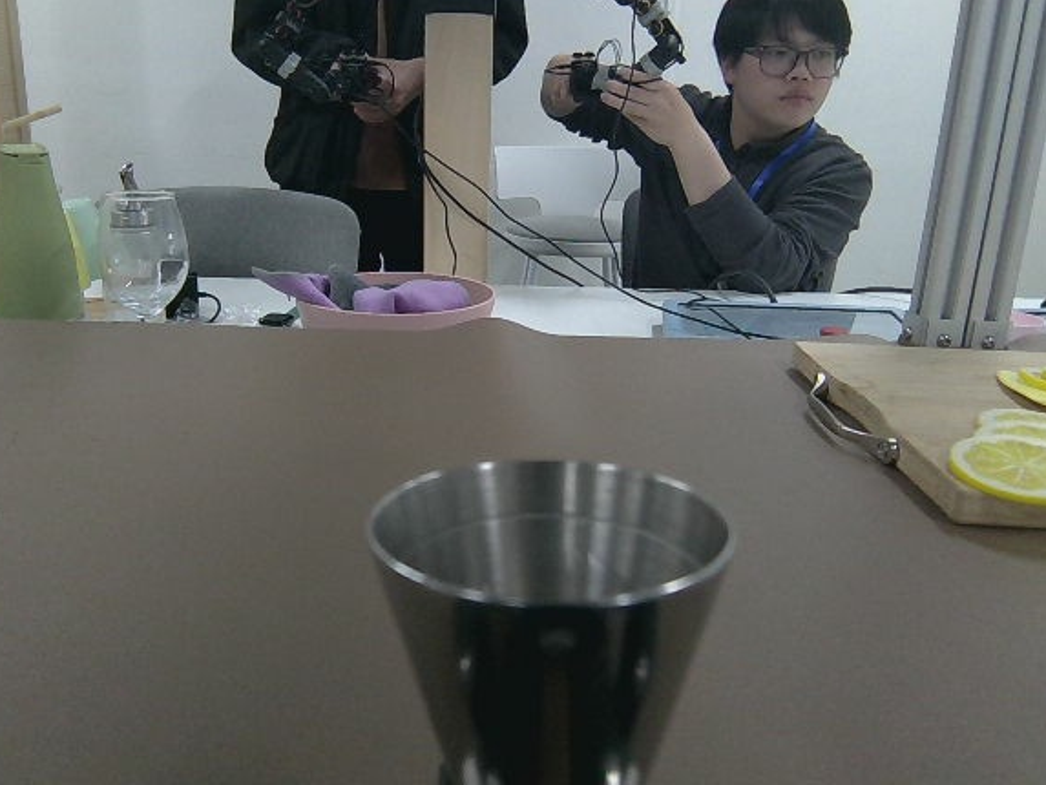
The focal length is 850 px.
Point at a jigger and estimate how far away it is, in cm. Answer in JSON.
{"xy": [550, 585], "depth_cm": 13.3}
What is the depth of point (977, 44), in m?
0.563
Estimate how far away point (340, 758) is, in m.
0.232
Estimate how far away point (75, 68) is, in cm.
237.4
